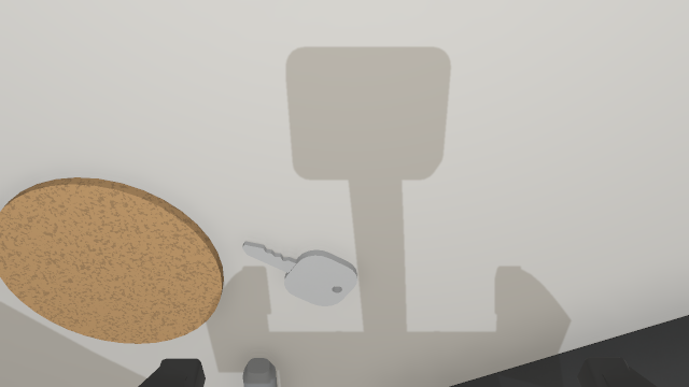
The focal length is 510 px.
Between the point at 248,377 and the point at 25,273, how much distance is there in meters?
0.10

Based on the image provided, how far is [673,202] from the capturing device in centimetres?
17.9

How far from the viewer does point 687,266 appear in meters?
0.20

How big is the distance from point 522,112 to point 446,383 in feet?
0.48

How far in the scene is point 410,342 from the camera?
227mm

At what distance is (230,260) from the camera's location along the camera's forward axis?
19.8 centimetres

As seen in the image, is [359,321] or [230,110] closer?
[230,110]

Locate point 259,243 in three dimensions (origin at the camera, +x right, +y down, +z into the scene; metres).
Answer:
(-0.032, 0.019, 0.192)

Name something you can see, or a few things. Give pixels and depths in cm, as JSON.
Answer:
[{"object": "coaster", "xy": [109, 260], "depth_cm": 19.3}, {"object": "key", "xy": [310, 273], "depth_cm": 19.8}]

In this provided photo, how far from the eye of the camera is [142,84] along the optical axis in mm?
154

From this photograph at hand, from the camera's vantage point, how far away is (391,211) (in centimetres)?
18.3

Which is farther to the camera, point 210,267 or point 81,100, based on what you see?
point 210,267

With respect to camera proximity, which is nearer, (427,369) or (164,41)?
(164,41)

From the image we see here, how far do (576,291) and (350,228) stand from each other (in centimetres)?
9.7

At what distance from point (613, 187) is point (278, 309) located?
135 millimetres

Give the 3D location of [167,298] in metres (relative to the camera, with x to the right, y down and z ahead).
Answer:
(-0.071, 0.042, 0.205)

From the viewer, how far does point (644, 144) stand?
0.17 meters

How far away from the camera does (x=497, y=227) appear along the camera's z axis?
187 millimetres
